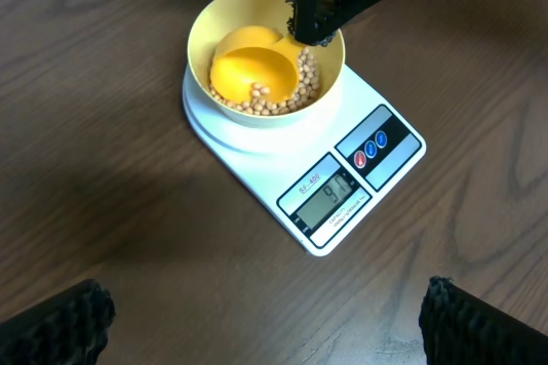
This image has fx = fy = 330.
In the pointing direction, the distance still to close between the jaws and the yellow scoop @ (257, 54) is 17.6 centimetres.
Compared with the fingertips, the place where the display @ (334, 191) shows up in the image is higher.
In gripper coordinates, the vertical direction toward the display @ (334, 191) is down.
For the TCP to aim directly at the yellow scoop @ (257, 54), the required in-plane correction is 0.8 centimetres to the left and 5.1 centimetres up.
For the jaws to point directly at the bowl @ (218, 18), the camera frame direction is up.
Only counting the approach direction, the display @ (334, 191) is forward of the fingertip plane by 18.5 centimetres.
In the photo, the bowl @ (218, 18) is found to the left of the gripper.
